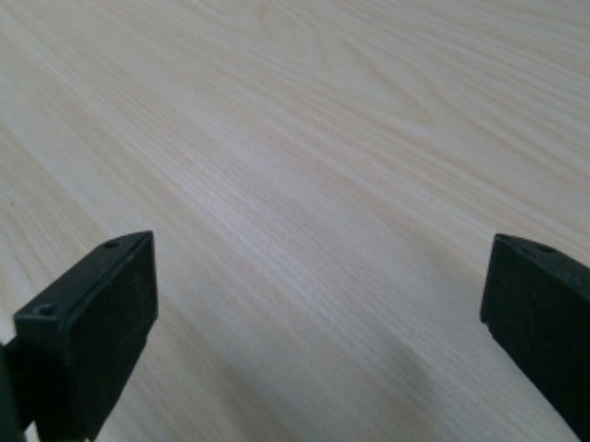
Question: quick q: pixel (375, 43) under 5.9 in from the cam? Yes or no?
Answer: no

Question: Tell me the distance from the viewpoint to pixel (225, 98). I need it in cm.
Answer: About 18.1 cm.

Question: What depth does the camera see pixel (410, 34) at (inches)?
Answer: Roughly 8.4 in from the viewpoint.

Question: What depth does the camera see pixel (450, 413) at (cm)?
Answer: Pixel (450, 413) sits about 11.6 cm away.

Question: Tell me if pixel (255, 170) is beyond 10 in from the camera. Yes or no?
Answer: no

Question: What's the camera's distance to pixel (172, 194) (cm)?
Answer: Depth: 15.2 cm.

